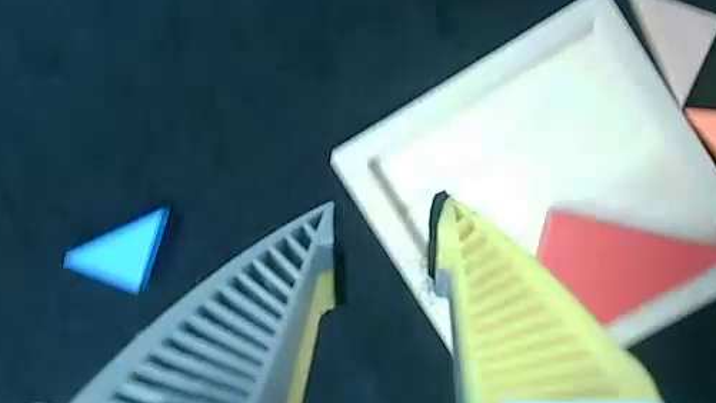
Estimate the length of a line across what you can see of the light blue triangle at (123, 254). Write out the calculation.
Actual span ≈ 2.7 cm
Endpoints: (112, 230), (141, 290)
Span in pixels = √((141 - 112)² + (290 - 230)²) = 67 px
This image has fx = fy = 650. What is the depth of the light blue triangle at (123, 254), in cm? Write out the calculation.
Depth = focal length × actual span / span in pixels = 650 × 2.7 / 67 = 26.2 cm
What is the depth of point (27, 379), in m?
0.279
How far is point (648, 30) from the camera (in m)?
0.238
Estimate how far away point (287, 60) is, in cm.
25.5
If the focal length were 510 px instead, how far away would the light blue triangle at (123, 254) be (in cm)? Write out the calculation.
Depth = focal length × actual span / span in pixels = 510 × 2.7 / 67 = 20.6 cm
